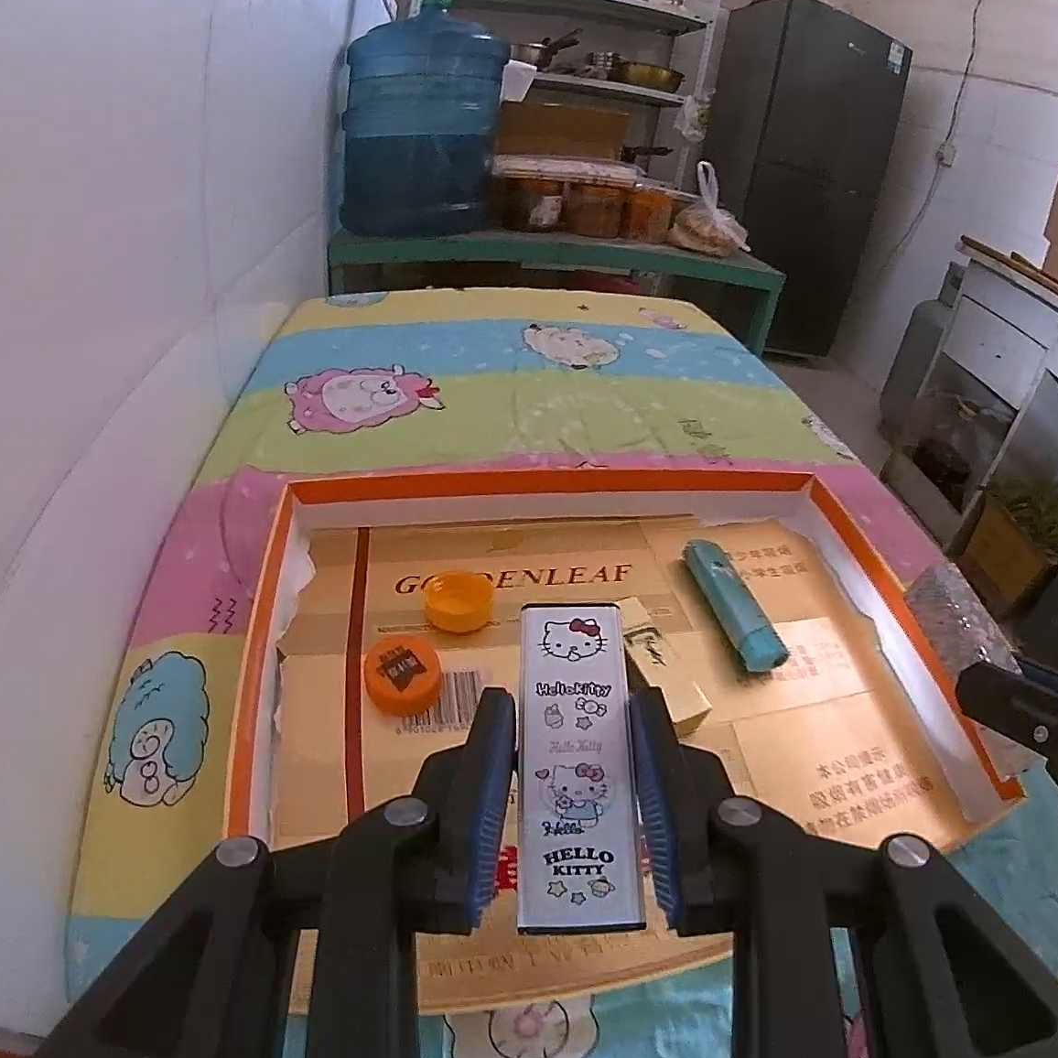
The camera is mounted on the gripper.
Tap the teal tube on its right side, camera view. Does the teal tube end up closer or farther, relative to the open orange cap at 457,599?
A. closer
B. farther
A
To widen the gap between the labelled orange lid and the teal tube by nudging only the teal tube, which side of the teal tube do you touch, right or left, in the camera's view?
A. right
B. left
B
